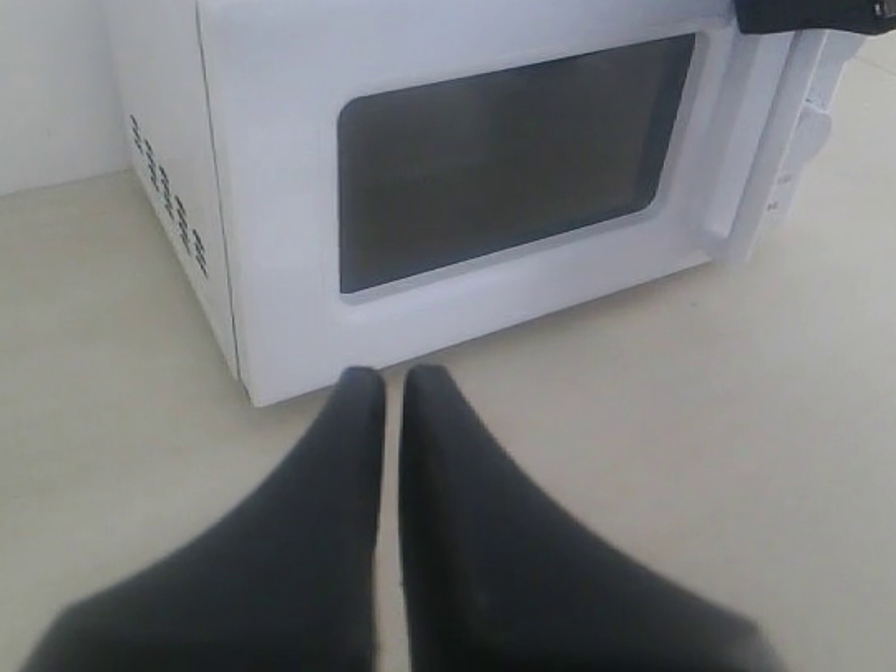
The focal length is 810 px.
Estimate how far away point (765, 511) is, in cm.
41.3
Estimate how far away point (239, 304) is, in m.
0.41
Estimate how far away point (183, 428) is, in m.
0.45
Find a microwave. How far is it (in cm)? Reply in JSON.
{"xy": [294, 125], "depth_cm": 35.4}
